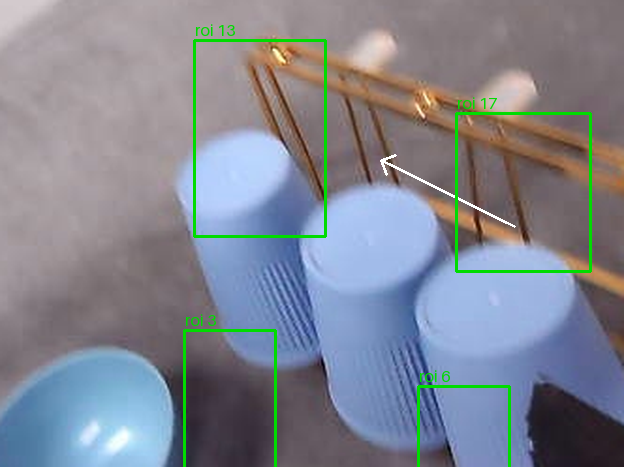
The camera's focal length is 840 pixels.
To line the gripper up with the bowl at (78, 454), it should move 3.6 inches left and 9.4 inches down.
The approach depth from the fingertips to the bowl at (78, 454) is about 12.0 inches.
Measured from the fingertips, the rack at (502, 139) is 9.2 inches away.
